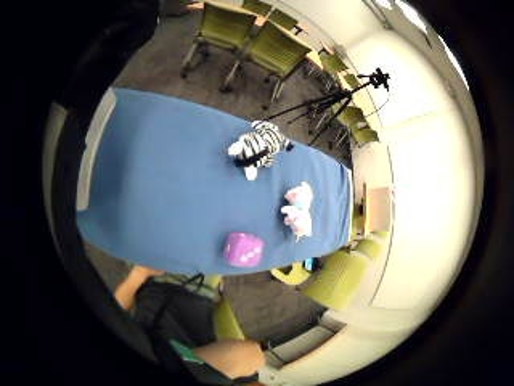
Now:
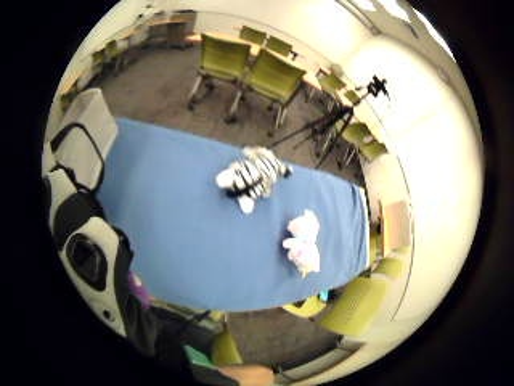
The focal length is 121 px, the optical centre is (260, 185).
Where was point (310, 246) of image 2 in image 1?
[305, 213]
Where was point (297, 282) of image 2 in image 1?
[291, 245]
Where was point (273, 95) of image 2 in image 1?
[273, 68]
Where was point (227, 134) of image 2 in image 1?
[222, 104]
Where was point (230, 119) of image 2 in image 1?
[225, 89]
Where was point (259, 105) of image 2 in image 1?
[256, 76]
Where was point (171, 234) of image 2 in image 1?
[179, 202]
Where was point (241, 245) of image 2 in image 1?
[245, 210]
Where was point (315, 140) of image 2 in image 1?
[310, 118]
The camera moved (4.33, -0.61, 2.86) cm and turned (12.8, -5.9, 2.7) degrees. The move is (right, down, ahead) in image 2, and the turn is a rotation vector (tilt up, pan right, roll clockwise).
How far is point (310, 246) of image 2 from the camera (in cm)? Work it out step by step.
Same point in image 1: (305, 213)
Lens distortion: too large to triangulate
Depth by eye ≈ 26.0 cm
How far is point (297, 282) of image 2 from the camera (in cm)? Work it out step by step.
Same point in image 1: (291, 245)
Lens distortion: too large to triangulate
Depth by eye ≈ 28.4 cm
